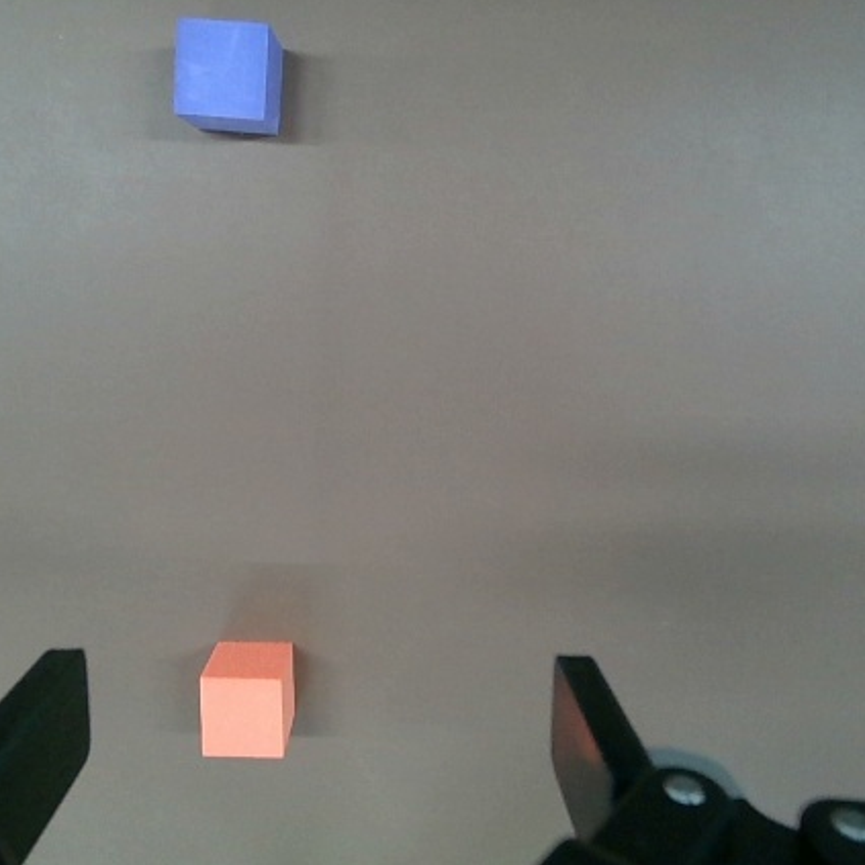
Figure out whether the blue block lies left or right of the hand. Going by the photo, left.
How much further along its pointing direction must the tool tip go to reach the level of the blue block? 37.2 centimetres.
State the up/down offset of the blue block from the gripper's pointing line in the end effector's frame. 22.5 centimetres up in the wrist view.
